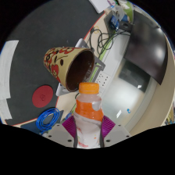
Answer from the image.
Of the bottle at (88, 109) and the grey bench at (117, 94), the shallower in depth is the bottle.
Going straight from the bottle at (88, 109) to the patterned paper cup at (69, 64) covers 0.073 m.
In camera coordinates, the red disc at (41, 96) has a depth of 0.178 m.
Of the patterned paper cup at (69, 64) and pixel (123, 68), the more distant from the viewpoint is pixel (123, 68).
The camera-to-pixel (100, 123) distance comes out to 0.109 m.
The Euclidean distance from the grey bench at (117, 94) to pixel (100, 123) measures 0.351 m.
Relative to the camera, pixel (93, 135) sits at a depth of 0.108 m.
